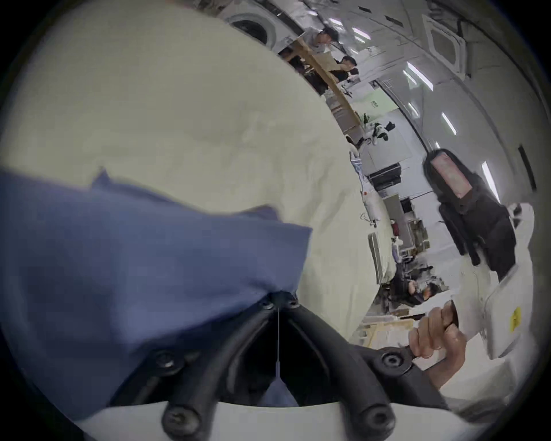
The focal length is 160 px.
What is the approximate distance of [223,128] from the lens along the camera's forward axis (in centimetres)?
14.2

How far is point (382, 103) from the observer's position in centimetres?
333.6

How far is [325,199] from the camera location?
0.908ft

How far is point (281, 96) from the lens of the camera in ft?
0.984

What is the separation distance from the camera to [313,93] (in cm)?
73.7

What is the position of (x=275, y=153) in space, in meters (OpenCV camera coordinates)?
(0.000, -0.086, 0.198)

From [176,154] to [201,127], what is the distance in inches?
1.64

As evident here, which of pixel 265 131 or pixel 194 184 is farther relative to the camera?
pixel 265 131

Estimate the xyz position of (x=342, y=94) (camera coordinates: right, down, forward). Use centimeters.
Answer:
(71.1, -134.4, 129.7)

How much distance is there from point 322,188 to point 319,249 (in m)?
0.121

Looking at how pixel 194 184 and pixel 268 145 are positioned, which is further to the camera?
pixel 268 145

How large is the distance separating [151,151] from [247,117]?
13.3 centimetres

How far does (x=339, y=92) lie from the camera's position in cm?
127.1

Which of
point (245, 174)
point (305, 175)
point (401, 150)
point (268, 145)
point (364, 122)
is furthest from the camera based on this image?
point (401, 150)

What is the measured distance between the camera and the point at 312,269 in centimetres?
18.6

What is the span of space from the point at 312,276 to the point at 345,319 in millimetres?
123

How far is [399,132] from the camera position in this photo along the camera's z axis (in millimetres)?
3614

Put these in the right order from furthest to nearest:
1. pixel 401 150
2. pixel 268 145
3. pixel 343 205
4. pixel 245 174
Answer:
pixel 401 150
pixel 343 205
pixel 268 145
pixel 245 174

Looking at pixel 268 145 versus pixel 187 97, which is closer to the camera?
pixel 187 97

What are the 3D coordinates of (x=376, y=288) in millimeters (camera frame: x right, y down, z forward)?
(298, 201, 397)

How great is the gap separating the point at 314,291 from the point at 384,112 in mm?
5420

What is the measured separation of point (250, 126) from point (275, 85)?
24.5 centimetres

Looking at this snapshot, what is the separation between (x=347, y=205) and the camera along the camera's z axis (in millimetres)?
364
